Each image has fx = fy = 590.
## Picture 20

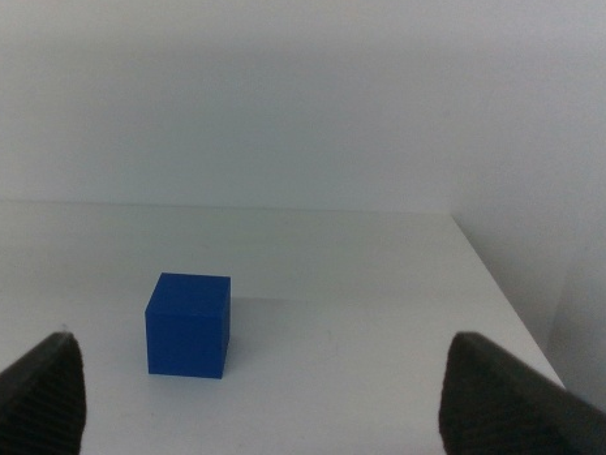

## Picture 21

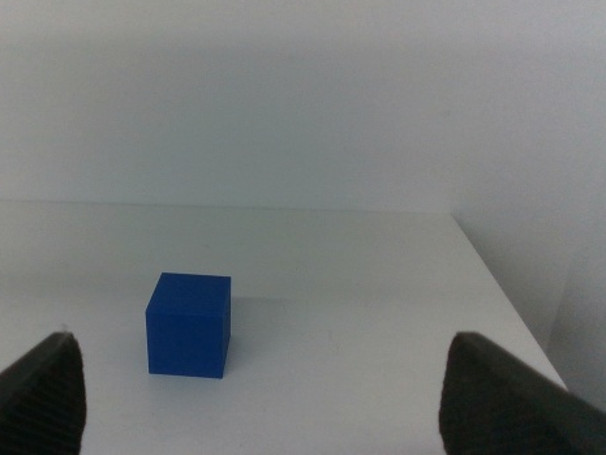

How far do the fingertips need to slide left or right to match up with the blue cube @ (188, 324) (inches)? 1.4 left
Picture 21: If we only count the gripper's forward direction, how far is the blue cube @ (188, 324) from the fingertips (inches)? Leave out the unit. 9.0
